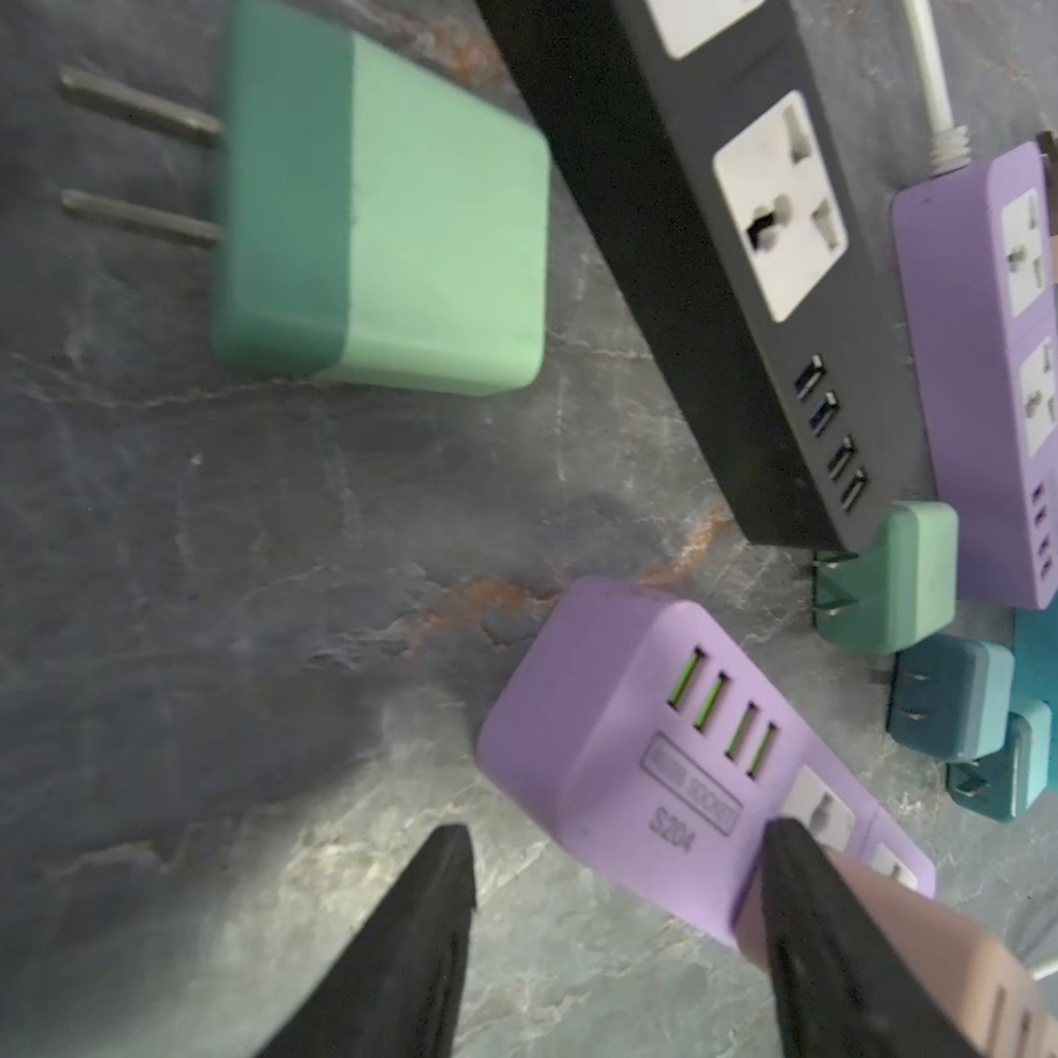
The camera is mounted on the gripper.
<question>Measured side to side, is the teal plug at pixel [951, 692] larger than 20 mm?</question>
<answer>yep</answer>
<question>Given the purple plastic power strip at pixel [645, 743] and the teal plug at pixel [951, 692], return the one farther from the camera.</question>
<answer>the teal plug</answer>
